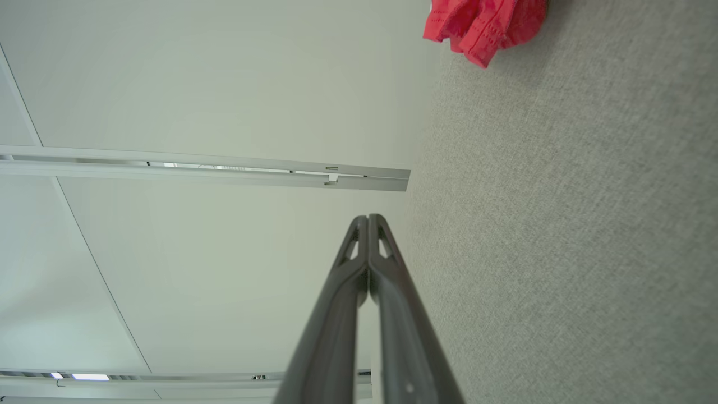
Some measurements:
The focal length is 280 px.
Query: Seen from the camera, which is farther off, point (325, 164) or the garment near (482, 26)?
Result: point (325, 164)
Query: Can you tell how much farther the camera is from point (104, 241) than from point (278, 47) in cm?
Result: 20.2 centimeters
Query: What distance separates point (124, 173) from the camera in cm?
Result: 71.4 centimeters
